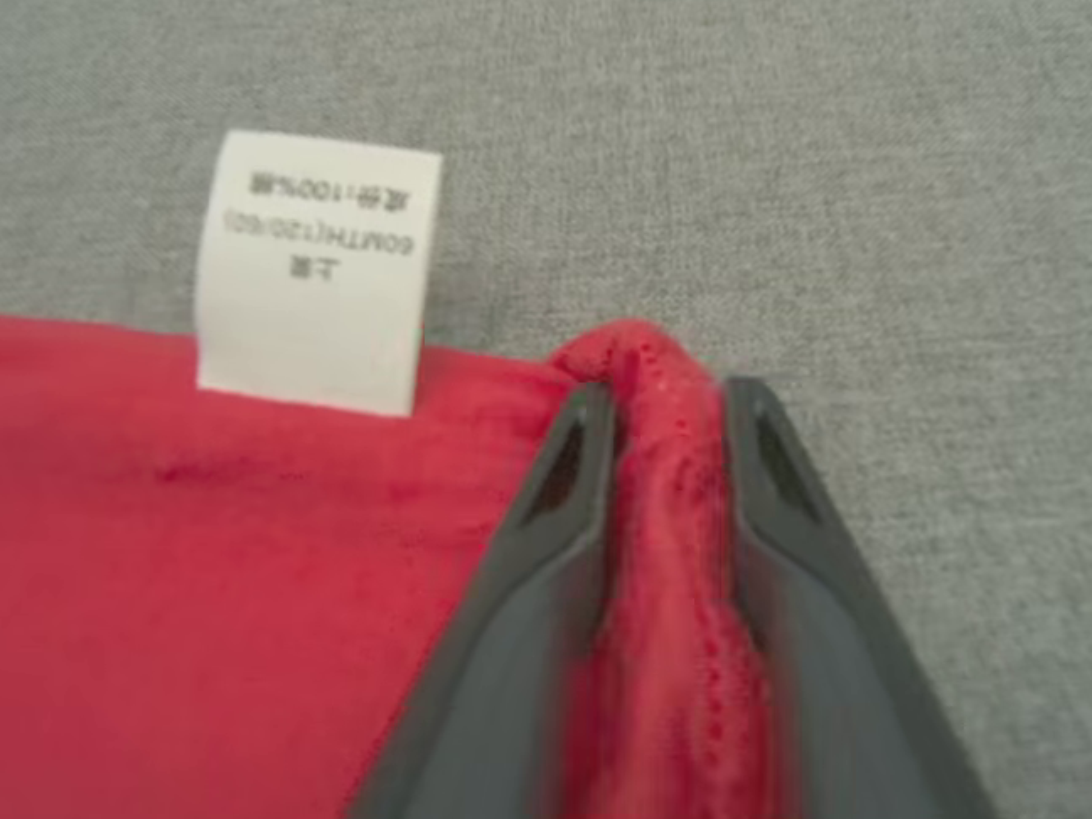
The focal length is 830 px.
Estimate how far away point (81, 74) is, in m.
0.16
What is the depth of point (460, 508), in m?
0.09
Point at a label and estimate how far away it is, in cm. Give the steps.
Position in the image: (322, 209)
Edges: (296, 402), (330, 141)
Apparent size = √((330 − 296)² + (402 − 141)²) = 263 px
Physical size ≈ 3.1 cm
Depth = focal length × physical size / apparent size = 830 × 3.1 / 263 = 9.8 cm
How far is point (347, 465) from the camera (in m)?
0.10
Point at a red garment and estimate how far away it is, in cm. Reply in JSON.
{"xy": [7, 600], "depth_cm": 9.1}
